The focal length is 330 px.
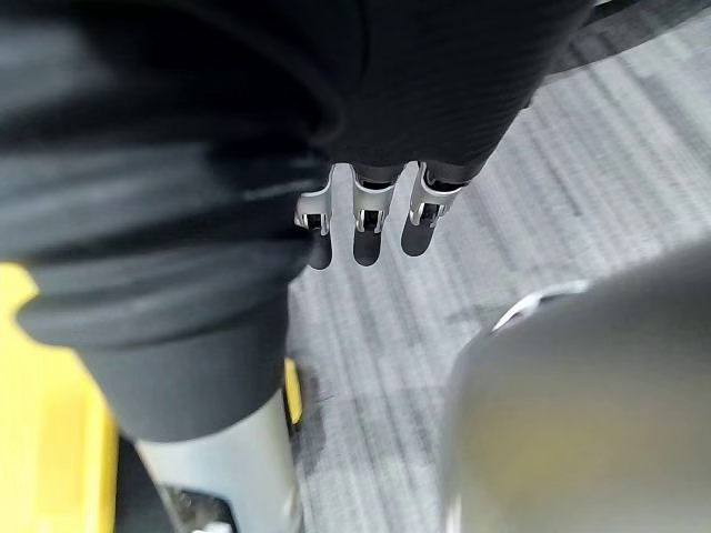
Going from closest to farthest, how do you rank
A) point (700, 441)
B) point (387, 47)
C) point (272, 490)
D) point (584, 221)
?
1. point (387, 47)
2. point (272, 490)
3. point (700, 441)
4. point (584, 221)

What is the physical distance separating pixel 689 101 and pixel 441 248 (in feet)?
1.48

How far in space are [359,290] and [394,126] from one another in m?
0.57

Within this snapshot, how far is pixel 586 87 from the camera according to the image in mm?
581

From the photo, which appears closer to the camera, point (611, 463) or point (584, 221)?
point (611, 463)

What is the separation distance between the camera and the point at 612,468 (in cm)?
8.5

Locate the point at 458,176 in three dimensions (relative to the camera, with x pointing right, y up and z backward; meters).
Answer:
(0.033, 0.030, -0.098)

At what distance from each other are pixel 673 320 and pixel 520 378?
43 mm

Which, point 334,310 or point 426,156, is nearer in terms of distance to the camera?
point 426,156

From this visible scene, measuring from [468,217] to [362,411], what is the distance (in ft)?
1.27

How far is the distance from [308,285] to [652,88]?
2.250 feet

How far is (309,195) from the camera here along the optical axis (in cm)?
10.8

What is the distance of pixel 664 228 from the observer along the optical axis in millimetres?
492

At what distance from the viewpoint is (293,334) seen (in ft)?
2.16

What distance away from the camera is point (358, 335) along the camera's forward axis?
61.1cm

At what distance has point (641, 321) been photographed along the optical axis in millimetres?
88

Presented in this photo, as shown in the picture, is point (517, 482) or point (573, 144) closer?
point (517, 482)

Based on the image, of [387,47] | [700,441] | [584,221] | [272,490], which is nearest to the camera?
[387,47]

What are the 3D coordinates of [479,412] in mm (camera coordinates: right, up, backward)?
(46, -46, -116)

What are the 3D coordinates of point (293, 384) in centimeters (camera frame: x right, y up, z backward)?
(-9.2, -18.8, -59.9)

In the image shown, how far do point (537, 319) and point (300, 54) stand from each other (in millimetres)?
114

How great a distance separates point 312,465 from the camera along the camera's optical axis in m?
0.58

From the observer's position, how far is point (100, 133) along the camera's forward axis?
0.04m
